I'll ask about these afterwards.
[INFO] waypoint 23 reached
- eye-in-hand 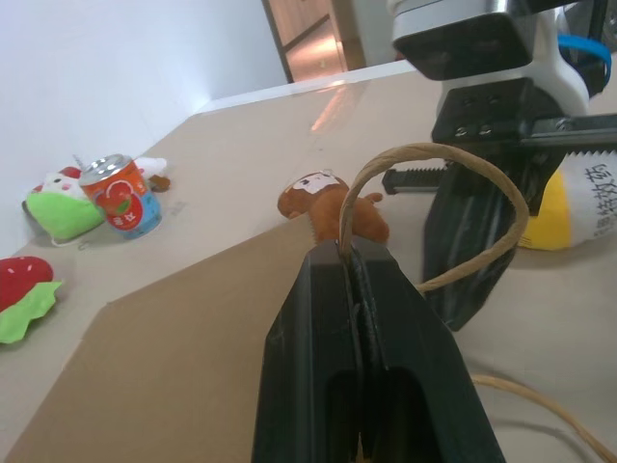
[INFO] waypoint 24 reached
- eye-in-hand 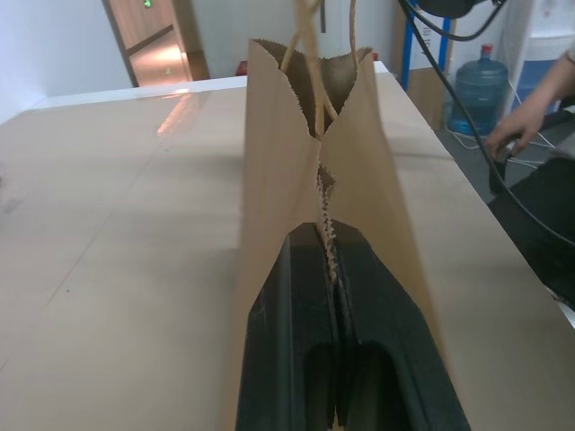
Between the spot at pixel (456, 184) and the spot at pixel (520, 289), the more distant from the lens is the spot at pixel (456, 184).
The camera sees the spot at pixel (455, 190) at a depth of 32.4cm.
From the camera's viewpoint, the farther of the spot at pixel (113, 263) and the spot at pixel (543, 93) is the spot at pixel (543, 93).
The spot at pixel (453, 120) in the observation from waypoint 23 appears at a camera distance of 16.6cm.
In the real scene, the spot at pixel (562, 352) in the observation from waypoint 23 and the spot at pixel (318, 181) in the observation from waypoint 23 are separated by 22.0cm, point to point.
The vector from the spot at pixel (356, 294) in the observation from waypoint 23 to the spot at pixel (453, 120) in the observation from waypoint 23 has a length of 12.4cm.
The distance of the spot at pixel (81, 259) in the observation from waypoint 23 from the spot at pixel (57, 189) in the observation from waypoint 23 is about 11.1cm.
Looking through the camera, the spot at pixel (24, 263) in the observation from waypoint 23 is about 38.7cm away.
